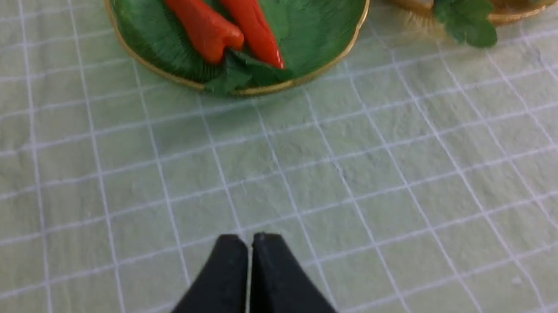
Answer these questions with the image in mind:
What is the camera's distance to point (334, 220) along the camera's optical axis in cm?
43.6

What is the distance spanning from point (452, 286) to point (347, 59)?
225 millimetres

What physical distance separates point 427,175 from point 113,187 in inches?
10.19

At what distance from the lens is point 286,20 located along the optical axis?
54.9 centimetres

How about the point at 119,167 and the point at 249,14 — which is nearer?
the point at 119,167

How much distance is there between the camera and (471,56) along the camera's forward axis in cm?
54.9

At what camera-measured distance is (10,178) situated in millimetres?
425

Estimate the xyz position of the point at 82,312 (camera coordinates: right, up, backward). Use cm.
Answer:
(-13.6, -10.8, -37.5)

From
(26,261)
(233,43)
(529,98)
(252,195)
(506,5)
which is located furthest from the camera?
(506,5)

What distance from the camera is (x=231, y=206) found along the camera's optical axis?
43.3 centimetres

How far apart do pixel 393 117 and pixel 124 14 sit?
267mm

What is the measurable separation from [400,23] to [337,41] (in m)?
0.085

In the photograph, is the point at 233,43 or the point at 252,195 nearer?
the point at 252,195

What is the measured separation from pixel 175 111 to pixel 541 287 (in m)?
0.319

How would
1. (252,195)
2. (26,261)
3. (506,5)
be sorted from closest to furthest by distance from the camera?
(26,261) < (252,195) < (506,5)

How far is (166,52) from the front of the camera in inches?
20.00

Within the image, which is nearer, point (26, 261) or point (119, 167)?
point (26, 261)

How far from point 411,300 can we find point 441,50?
10.22 inches

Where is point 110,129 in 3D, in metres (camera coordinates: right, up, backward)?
(-0.145, 0.023, -0.460)

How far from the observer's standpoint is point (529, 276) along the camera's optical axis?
1.395 feet

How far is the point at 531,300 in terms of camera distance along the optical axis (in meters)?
0.415

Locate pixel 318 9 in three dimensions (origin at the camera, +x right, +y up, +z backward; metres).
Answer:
(0.039, 0.149, -0.554)

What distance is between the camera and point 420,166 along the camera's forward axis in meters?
0.472
